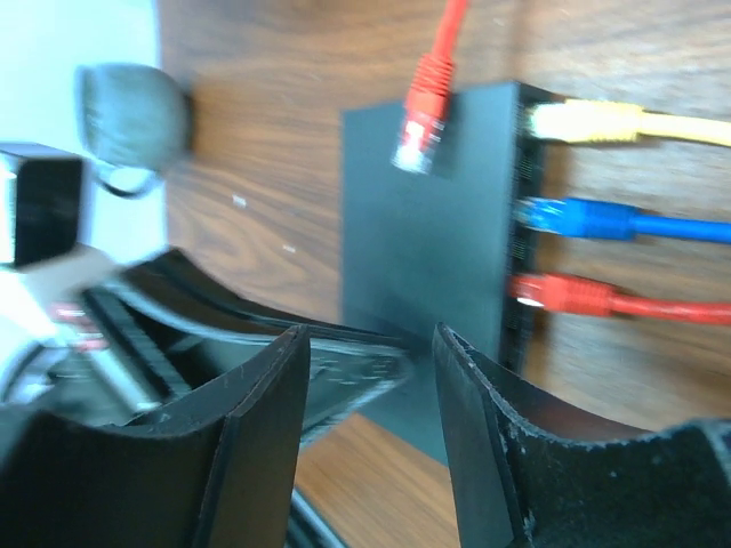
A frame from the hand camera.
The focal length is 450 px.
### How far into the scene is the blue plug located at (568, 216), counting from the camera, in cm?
~15.2 centimeters

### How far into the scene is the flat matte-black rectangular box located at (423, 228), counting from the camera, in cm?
~19.2 centimeters

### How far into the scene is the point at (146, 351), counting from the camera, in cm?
~16.8 centimeters

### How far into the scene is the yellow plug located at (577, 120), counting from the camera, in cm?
~14.7 centimeters

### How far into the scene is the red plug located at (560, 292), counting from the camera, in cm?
~15.8 centimeters

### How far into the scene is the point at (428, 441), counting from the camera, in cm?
~20.6 centimeters

